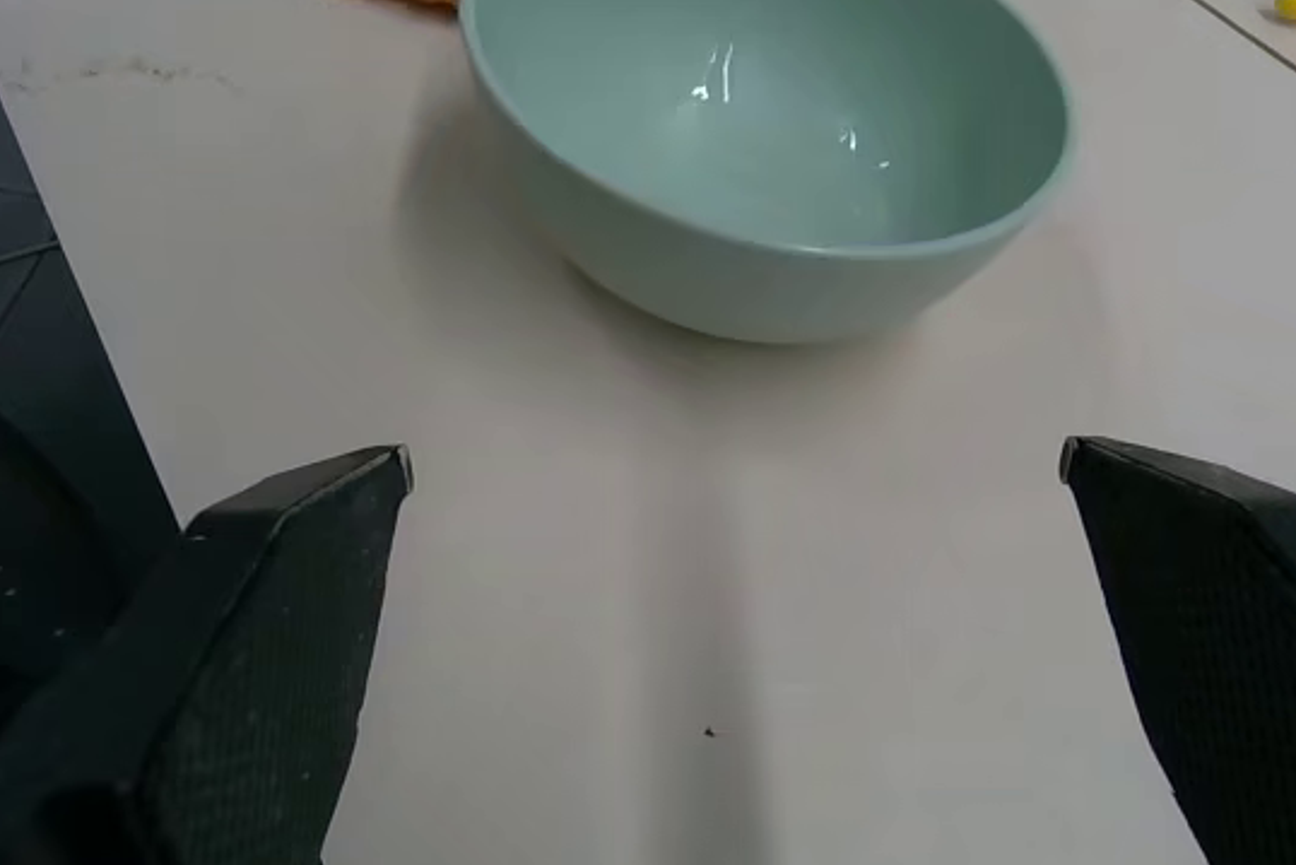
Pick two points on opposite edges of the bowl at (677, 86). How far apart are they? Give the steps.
Real span ≈ 12.8 cm
Opposite edges: (461, 3), (1028, 221)
Span in the image = √((1028 - 461)² + (221 - 3)²) = 607 px
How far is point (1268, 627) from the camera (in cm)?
6.9
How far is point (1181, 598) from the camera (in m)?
0.08
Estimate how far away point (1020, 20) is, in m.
0.23
